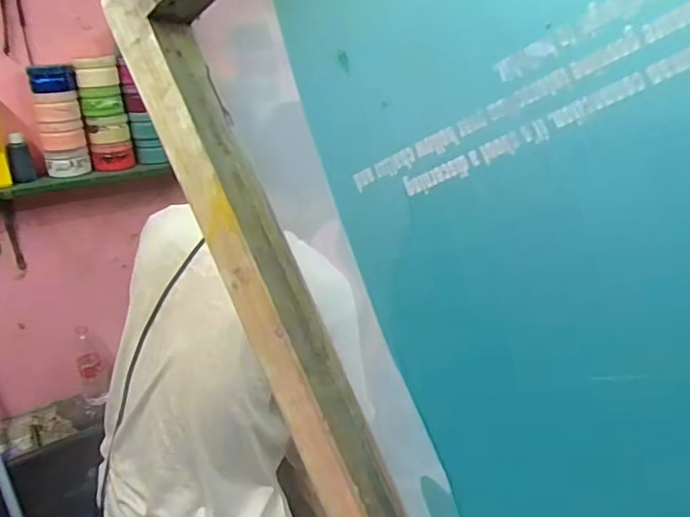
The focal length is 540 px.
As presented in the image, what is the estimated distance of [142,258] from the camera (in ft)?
2.74

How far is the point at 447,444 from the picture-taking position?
0.32m

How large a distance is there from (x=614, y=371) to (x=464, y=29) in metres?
0.18

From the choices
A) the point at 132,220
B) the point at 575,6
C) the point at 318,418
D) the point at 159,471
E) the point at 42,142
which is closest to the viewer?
the point at 575,6

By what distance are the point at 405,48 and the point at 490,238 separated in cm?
10.5

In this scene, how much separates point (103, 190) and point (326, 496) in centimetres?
122.2

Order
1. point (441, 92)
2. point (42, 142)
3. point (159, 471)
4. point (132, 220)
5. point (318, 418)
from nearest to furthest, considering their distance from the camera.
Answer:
point (441, 92)
point (318, 418)
point (159, 471)
point (42, 142)
point (132, 220)

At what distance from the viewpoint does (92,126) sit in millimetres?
1151

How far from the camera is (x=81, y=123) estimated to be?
1.12 meters

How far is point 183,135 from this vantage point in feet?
1.00

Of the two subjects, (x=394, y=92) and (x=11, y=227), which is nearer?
(x=394, y=92)

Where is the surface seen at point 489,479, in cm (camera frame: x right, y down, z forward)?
(8.0, 12.3, 31.0)

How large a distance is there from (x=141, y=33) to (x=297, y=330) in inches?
7.64

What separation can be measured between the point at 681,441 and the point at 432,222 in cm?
15.3

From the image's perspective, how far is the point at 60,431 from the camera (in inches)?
56.56

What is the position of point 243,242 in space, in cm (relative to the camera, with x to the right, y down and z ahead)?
(-5.8, -0.9, 30.3)

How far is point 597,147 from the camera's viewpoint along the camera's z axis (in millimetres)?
250

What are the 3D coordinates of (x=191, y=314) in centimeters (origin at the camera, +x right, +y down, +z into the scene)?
(-21.7, 8.0, 75.2)

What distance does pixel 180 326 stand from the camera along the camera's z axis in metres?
0.75

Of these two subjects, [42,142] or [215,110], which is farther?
[42,142]

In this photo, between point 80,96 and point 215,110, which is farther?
point 80,96

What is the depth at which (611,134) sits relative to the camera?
0.25 metres
